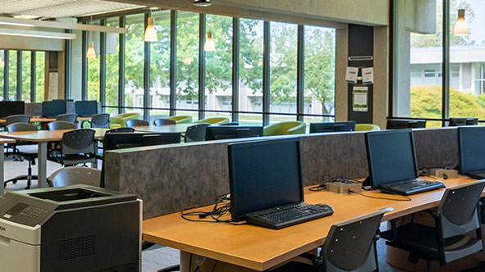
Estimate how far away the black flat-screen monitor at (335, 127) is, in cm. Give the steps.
Opposite edges: (309, 127), (355, 125)
Real size: about 40.1 cm
Size in the image = sqrt((355 - 309)^2 + (127 - 125)^2) = 46 px
Focal length: about 640 px
Distance from the camera = focal length * real size / size in the image = 640 * 40.1 / 46 = 557.9 cm
